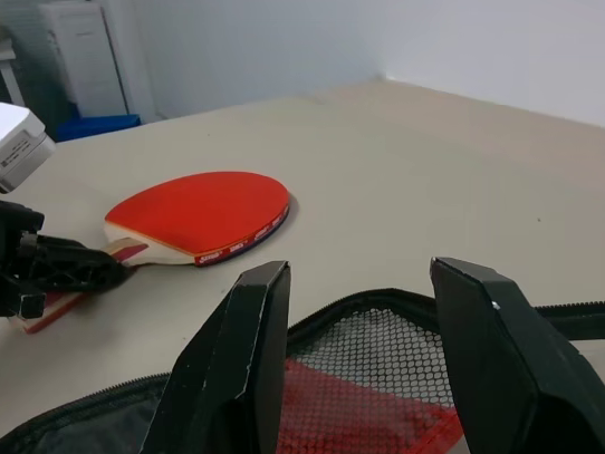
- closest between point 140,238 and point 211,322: Point 211,322.
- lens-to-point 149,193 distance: 41.2cm.
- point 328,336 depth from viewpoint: 23.4cm.
